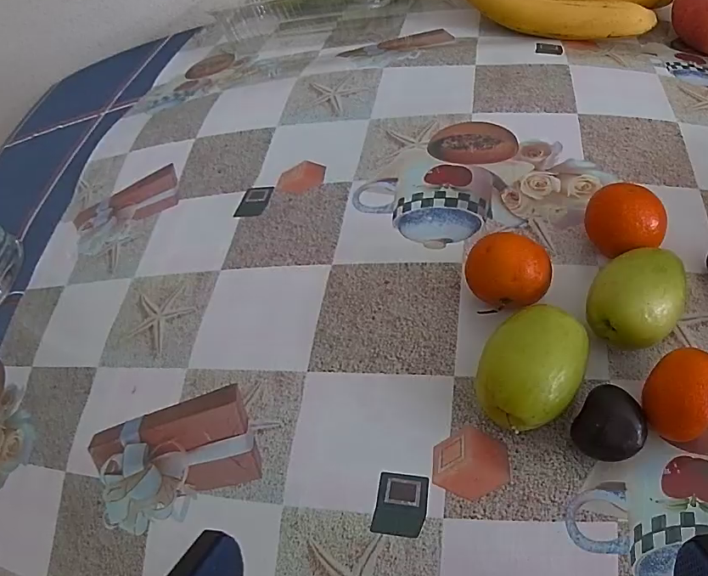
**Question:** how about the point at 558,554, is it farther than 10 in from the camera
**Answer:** no

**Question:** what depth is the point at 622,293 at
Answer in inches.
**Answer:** 7.2 in, roughly.

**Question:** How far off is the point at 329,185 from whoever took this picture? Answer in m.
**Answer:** Maybe 0.307 m.

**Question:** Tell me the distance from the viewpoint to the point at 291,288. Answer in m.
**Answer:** Maybe 0.268 m.

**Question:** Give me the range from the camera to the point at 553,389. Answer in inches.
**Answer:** 6.7 in or so.

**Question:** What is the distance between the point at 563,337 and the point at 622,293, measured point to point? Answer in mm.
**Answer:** Just about 33 mm.

